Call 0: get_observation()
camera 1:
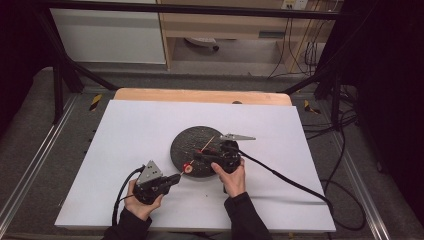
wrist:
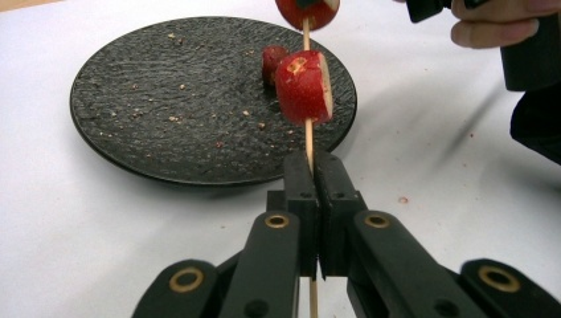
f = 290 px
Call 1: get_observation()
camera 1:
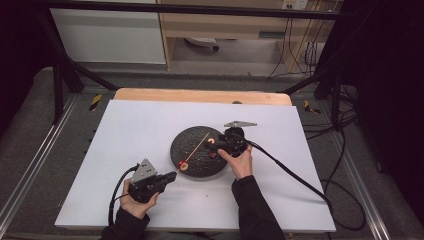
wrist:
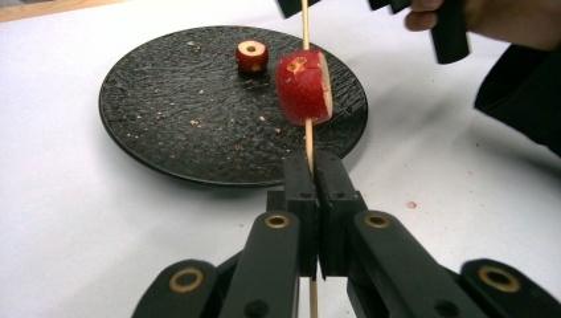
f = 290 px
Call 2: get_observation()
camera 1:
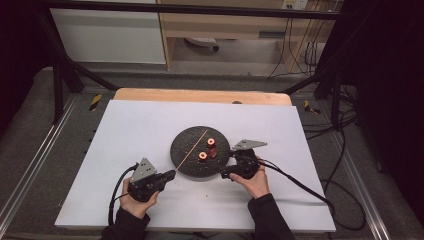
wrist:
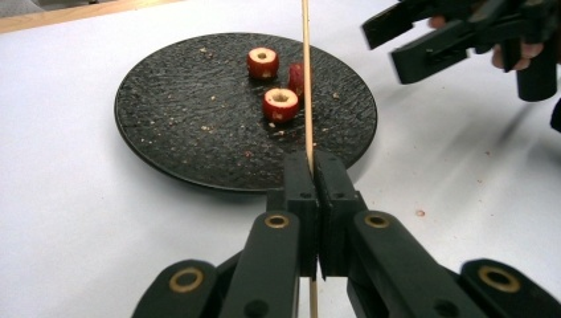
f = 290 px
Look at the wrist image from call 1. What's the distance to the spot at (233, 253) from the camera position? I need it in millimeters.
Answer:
About 164 millimeters
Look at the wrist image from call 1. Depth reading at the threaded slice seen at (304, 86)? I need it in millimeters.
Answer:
About 96 millimeters
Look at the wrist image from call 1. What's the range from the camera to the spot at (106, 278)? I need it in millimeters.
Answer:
About 147 millimeters
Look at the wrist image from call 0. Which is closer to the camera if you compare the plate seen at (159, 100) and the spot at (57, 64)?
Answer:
The plate seen at (159, 100)
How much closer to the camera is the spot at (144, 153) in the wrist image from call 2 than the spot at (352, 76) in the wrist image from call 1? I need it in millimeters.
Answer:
81 millimeters
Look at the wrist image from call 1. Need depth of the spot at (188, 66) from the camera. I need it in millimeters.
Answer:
About 258 millimeters
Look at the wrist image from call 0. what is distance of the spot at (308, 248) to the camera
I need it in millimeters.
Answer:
About 80 millimeters
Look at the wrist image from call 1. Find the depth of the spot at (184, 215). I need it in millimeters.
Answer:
About 176 millimeters
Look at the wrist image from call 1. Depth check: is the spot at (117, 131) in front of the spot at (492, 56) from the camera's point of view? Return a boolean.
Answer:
True
